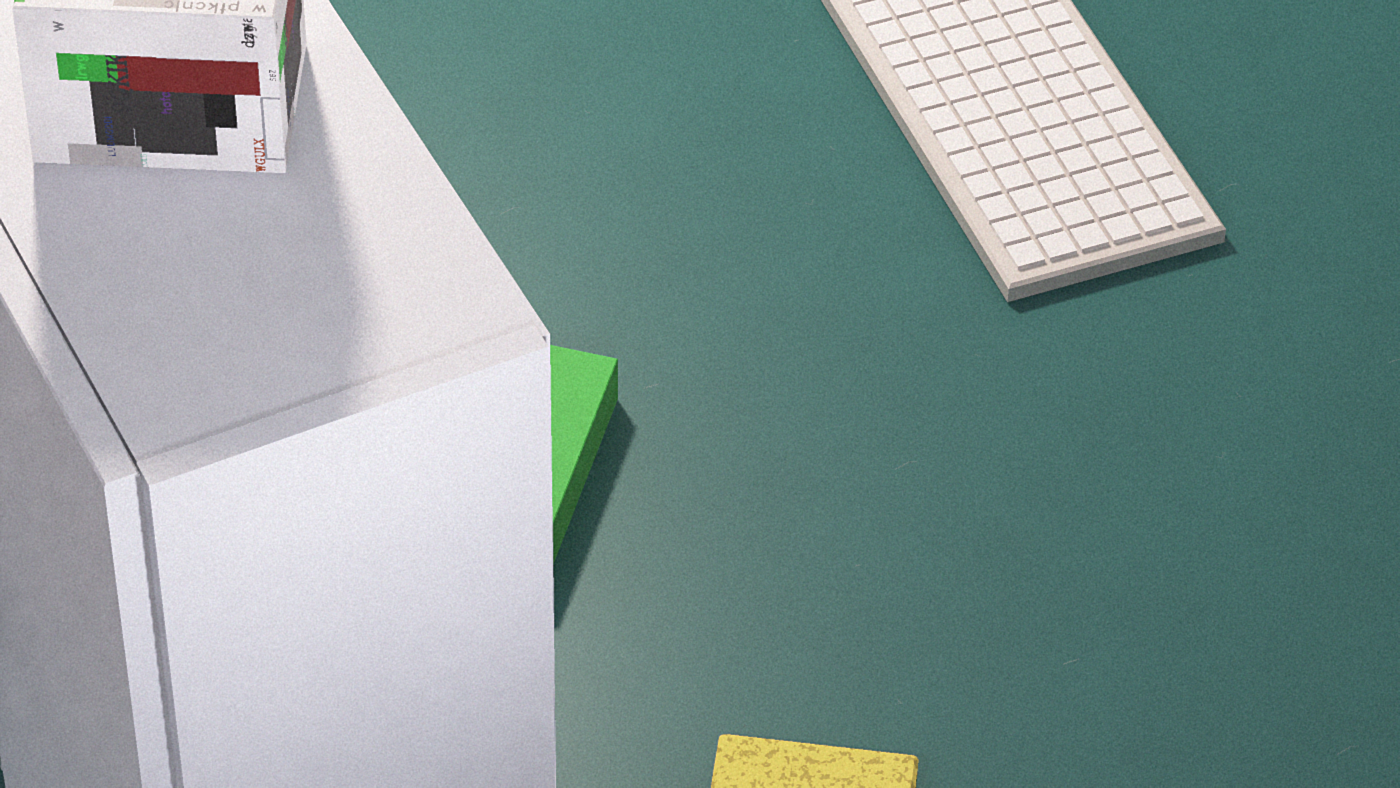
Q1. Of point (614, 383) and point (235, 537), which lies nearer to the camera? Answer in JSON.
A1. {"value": "point (235, 537)"}

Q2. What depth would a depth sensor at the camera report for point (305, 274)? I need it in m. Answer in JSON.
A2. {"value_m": 1.63}

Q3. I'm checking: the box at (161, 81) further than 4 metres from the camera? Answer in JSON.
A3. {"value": false}

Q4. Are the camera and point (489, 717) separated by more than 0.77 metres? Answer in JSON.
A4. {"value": true}

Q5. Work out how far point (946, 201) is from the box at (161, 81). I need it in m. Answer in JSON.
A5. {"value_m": 0.82}

